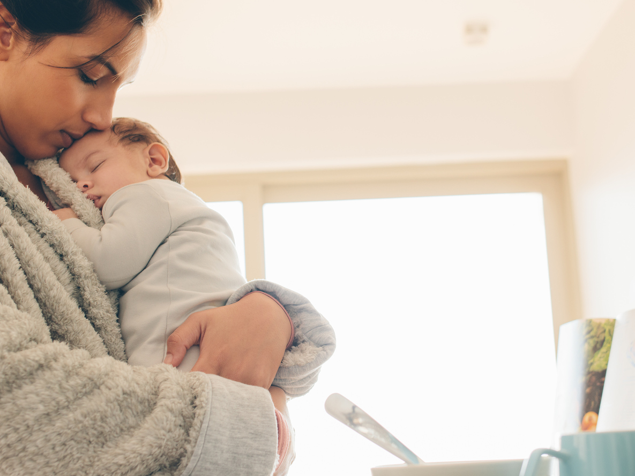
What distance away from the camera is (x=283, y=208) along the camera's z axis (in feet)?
11.7

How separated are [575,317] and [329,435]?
126 cm

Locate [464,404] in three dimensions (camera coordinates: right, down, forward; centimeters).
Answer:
(68, 77, 338)

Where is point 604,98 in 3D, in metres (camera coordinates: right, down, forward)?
(1.21, -0.59, 3.13)

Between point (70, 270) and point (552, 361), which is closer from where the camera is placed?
point (70, 270)

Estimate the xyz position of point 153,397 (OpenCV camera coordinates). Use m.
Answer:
(-0.13, 0.13, 0.60)

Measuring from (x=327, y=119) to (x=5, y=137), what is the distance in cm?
273

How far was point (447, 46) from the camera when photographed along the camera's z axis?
320 centimetres

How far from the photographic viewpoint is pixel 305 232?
356cm

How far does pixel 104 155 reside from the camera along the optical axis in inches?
37.0

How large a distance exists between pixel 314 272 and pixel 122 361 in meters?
2.82

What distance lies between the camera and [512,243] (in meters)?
3.60

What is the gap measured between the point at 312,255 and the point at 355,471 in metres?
1.01

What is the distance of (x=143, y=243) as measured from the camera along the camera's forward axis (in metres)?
0.83

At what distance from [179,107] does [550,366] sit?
6.89 feet

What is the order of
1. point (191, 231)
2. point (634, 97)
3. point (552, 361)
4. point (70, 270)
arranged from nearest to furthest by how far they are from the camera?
point (70, 270) < point (191, 231) < point (634, 97) < point (552, 361)

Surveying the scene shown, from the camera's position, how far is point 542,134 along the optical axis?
11.5ft

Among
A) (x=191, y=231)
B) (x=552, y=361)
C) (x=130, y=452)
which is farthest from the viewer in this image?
(x=552, y=361)

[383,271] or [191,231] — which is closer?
[191,231]

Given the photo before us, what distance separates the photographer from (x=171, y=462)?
0.59 meters

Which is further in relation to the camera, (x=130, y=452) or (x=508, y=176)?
(x=508, y=176)

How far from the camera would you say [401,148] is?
3.50 meters

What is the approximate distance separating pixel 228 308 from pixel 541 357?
9.59ft
